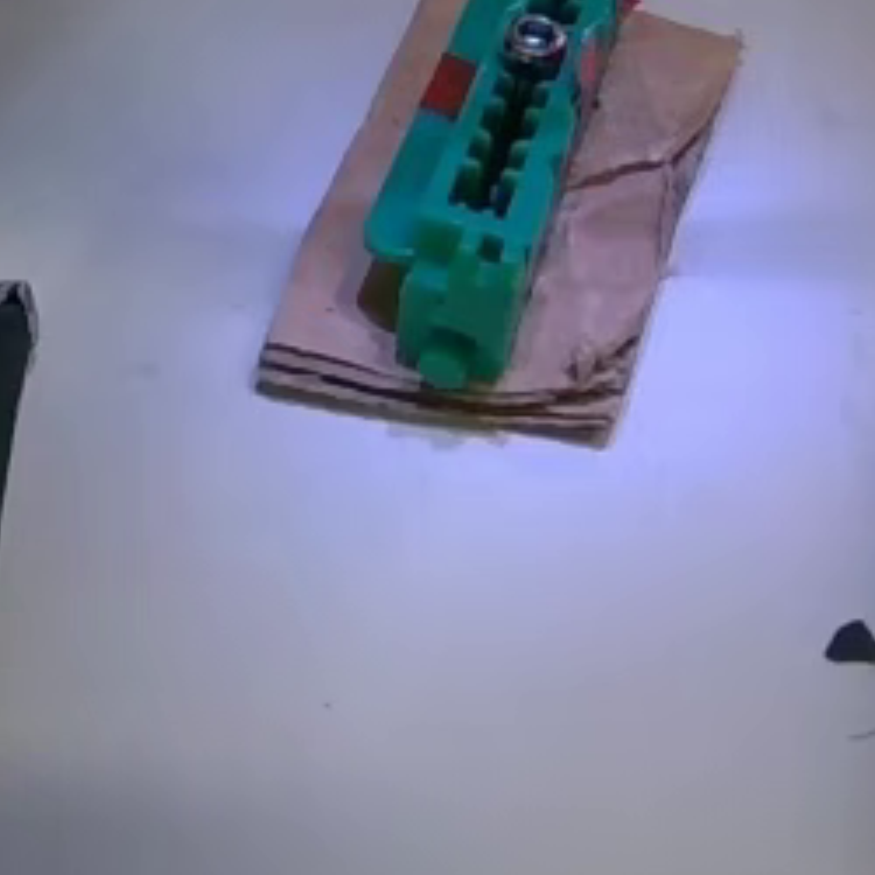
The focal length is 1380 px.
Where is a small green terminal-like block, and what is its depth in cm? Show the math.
Pixel: (467, 204)
Endpoints: (420, 103), (573, 154)
Size in the image = √((573 − 420)² + (154 − 103)²) = 161 px
Physical size ≈ 1.2 cm
Depth = focal length × physical size / size in the image = 1380 × 1.2 / 161 = 10.3 cm
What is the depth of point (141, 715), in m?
0.085
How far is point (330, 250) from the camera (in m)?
0.106
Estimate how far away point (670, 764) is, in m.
0.084
